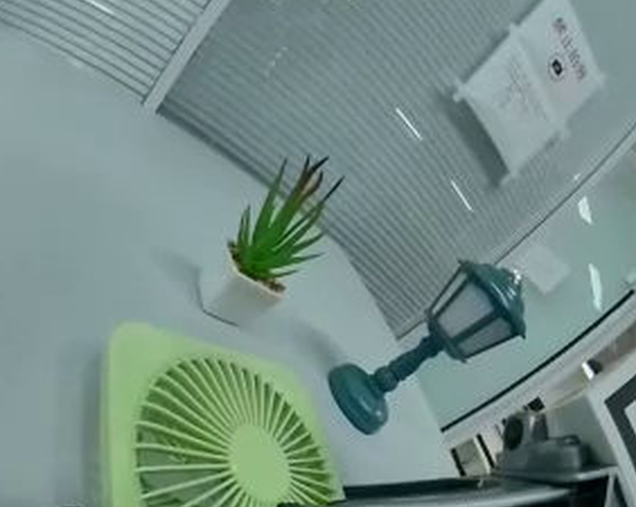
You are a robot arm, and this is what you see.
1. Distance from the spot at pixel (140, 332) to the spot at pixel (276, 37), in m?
0.77 meters
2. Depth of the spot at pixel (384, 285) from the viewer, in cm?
114 centimeters
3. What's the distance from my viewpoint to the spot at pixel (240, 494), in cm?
11 centimeters
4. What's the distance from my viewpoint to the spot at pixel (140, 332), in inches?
5 inches
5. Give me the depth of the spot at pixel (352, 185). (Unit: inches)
37 inches
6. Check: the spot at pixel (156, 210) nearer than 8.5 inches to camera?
No
